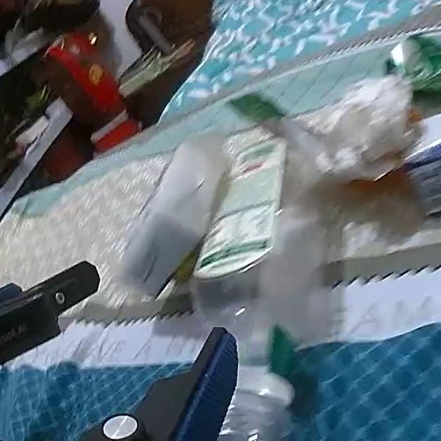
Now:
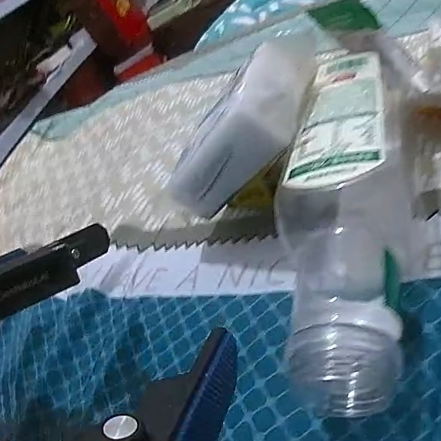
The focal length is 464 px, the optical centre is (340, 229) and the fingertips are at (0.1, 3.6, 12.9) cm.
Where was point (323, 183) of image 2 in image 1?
[221, 273]
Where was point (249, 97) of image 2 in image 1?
[166, 198]
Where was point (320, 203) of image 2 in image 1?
[221, 289]
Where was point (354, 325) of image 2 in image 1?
[249, 391]
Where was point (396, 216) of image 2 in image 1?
[286, 295]
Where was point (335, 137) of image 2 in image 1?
[236, 228]
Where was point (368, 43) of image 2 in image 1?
[279, 128]
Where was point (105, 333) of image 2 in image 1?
[78, 399]
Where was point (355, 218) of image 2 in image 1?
[248, 300]
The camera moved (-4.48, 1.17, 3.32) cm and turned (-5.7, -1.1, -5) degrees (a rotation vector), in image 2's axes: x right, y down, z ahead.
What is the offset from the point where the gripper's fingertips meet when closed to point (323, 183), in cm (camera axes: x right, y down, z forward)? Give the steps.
In image 1: (221, 273)
Lens distortion: small
Corrected for the turn = (221, 273) rotated by (5.7, 1.1, 5) degrees = (229, 217)
Disparity in x = 229 - 323 = -94 px
Pixels from centre = 229 - 340 = -111 px
Depth = (focal length × move right - pixels from centre × move ahead) / disparity = (464 × (-4.48) - (-111) × 3.32) / (-94) = (-2078.72 - (-368.52)) / (-94) = -1710.2 / (-94) = 18.2 cm
Right of the camera = (x - centre x) × depth / focal length = (323 - 340) × 18.2 / 464 = -0.7 cm
Down from the camera = (y - centre y) × depth / focal length = (183 - 229) × 18.2 / 464 = -1.8 cm
Offset = (right, down, depth) - fingertips = (-0.7, -1.8, 18.2) - (0.1, 3.6, 12.9) = (-0.8, -5.4, 5.3) cm
Would closing now pinch that exact spot? no
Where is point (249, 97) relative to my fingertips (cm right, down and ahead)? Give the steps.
In image 1: (166, 198)
Lens distortion: too large to triangulate
Depth by eye ≈ 20.9 cm
Right of the camera ≈ -4.3 cm
Down from the camera ≈ -6.2 cm
Offset = (right, down, depth) - fingertips = (-4.3, -6.2, 20.9) - (0.1, 3.6, 12.9) = (-4.4, -9.8, 8.0) cm
Would closing now pinch that exact spot? no
